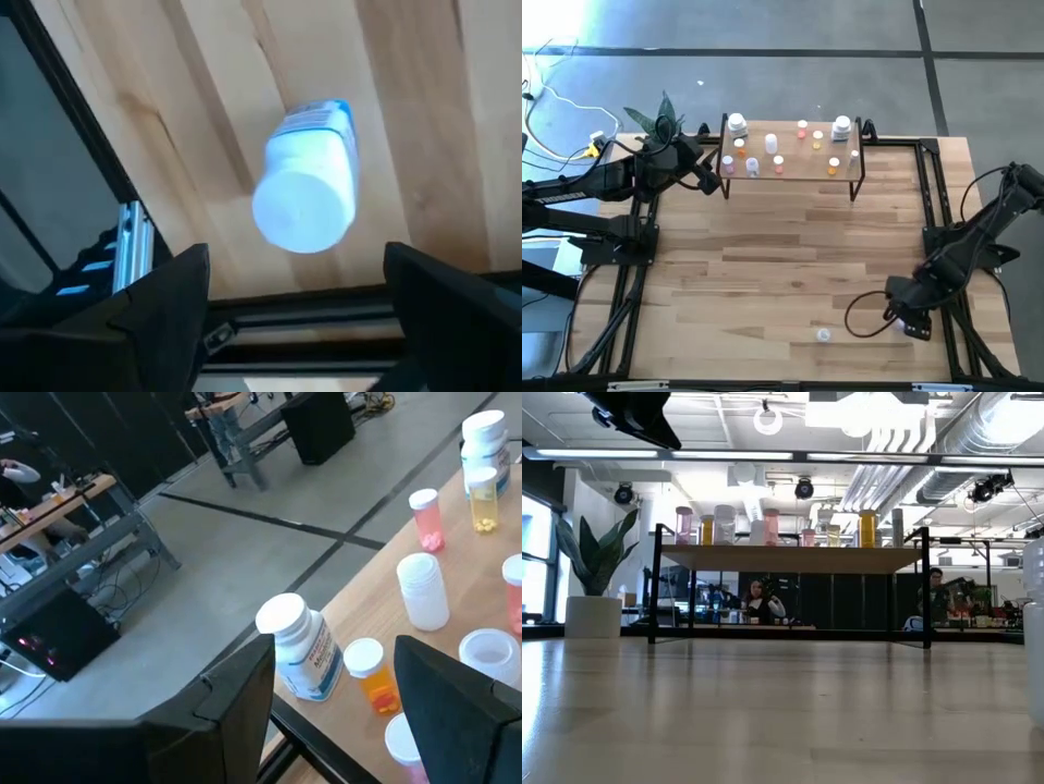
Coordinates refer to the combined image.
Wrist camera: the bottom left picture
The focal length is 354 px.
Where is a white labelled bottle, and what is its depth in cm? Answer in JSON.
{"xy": [298, 645], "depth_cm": 25.2}
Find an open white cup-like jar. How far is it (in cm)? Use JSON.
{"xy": [491, 656], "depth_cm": 20.1}
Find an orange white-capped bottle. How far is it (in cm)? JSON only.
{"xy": [369, 669], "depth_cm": 22.0}
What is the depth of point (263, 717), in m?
0.087
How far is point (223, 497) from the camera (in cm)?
378.7
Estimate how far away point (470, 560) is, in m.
0.340
